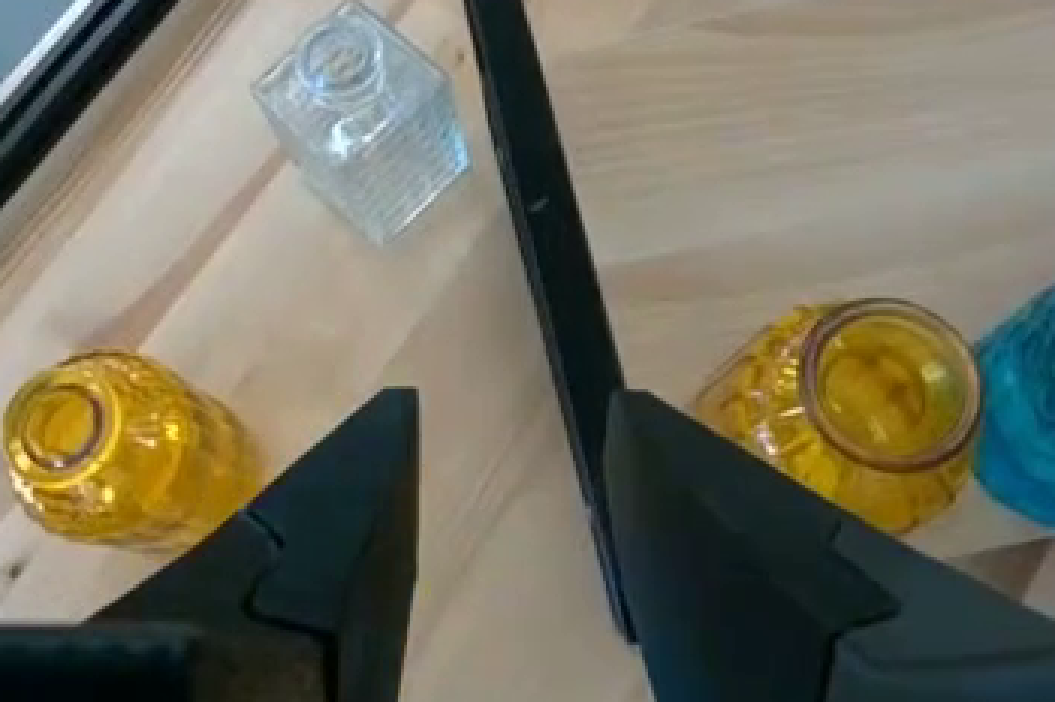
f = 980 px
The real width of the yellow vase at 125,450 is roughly 0.061 metres.
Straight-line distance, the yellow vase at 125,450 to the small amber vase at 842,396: 0.196 metres.
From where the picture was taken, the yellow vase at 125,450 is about 0.286 metres away.
